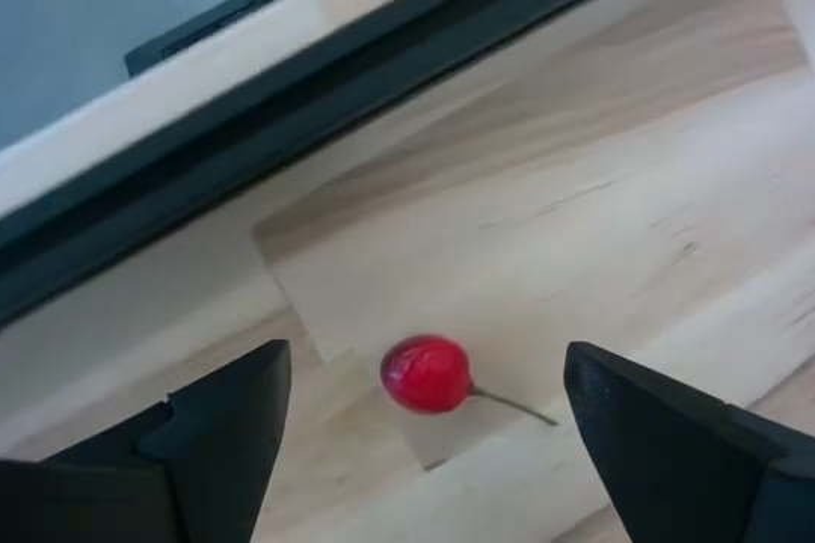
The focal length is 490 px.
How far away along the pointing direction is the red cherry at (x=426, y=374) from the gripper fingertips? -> 0.01 m
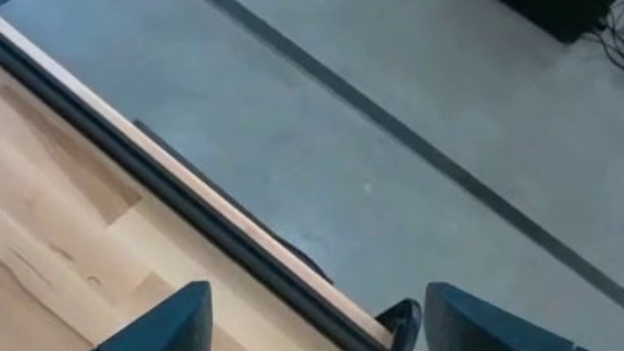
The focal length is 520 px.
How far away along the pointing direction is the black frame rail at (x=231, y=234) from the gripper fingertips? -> 0.32 m
